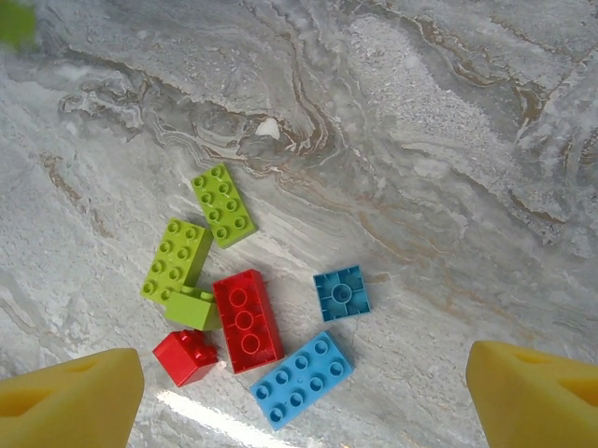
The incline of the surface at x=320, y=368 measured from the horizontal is 2°.
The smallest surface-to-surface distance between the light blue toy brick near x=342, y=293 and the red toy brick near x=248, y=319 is 3 cm.
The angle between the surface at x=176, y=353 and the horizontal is 1°.
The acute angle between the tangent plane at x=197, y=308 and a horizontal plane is 0°.
